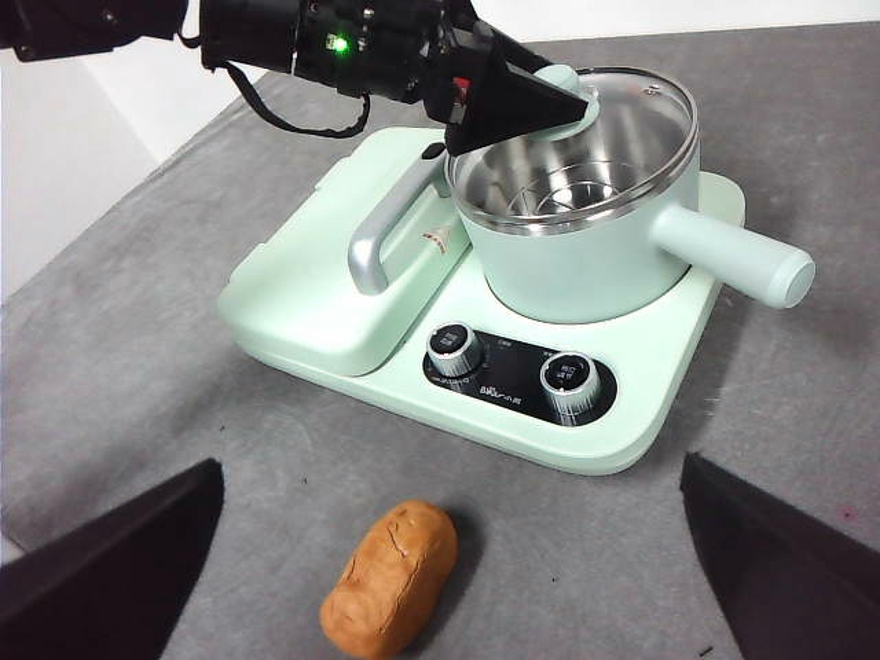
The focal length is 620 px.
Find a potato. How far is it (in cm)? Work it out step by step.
Pixel: (391, 578)
Edge pixels: (352, 555), (434, 606)
Apparent span = sqrt((434 - 352)^2 + (606 - 555)^2) = 97 px
Actual span ≈ 5.6 cm
Distance = focal length * actual span / apparent span = 620 * 5.6 / 97 = 35.8 cm
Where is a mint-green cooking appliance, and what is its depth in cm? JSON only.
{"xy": [413, 365], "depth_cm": 42.9}
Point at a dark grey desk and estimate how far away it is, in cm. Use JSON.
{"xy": [165, 358], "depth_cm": 61.9}
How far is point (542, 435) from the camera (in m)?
0.362
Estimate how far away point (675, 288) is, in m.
0.401
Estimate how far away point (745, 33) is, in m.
0.669
